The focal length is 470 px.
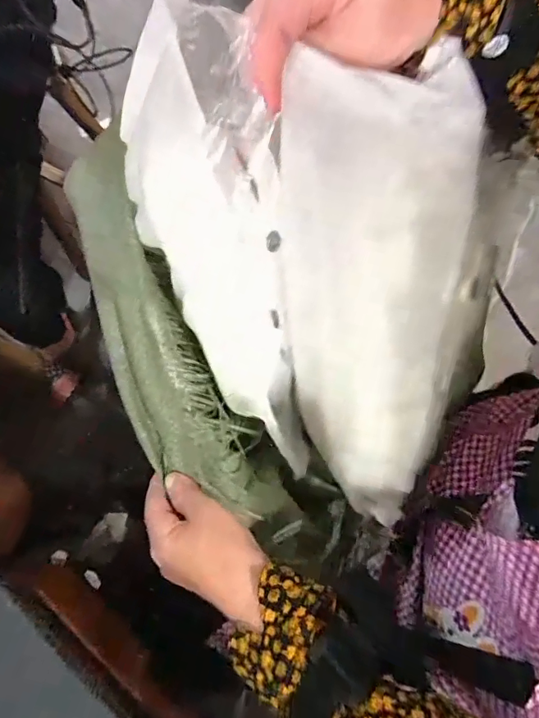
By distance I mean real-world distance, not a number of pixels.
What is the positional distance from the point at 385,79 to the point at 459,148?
5.4 centimetres

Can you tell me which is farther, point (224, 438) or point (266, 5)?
point (224, 438)

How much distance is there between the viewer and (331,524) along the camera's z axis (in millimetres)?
445

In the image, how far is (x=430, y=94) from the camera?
9.09 inches

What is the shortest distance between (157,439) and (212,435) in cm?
4.8

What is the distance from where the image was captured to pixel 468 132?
239 mm

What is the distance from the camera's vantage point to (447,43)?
0.235 metres

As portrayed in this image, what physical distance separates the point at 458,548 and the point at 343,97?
33.9 centimetres

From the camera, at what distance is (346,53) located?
0.238 m

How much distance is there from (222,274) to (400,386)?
152 mm

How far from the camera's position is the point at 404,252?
25.9 cm

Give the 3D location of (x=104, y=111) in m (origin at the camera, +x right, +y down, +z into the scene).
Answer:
(-0.300, -0.450, 0.776)

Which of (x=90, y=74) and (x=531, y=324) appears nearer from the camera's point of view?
(x=90, y=74)

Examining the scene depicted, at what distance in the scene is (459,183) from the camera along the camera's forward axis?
0.246m

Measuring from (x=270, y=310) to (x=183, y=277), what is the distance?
0.072 meters

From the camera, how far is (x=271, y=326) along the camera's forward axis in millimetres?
362

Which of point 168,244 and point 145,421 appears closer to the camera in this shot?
point 168,244

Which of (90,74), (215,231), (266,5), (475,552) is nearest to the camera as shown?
(266,5)

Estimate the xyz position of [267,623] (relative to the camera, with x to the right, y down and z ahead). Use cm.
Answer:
(-0.3, 15.9, 31.1)

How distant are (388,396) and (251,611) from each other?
16.0 cm

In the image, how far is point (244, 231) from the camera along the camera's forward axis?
336mm

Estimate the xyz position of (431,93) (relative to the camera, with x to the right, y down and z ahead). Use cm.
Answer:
(8.3, -13.8, 23.1)

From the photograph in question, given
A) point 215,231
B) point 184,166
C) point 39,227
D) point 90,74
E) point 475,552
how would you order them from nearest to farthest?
point 184,166 → point 215,231 → point 475,552 → point 90,74 → point 39,227
